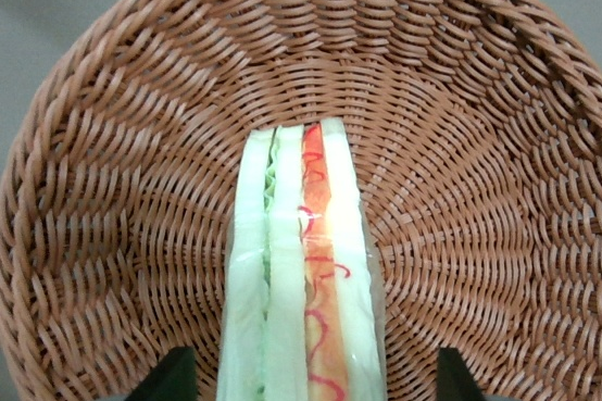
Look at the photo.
Seen in the photo, is the basket at (522, 172) positioned left or right of the sandwich at (303, 302)?
right
Assuming the basket at (522, 172) stays put, should the sandwich at (303, 302) be carried down or up in the picture to reach it?
up
Is the sandwich at (303, 302) farther from the camera or closer to it than the basket at (522, 172)?
closer
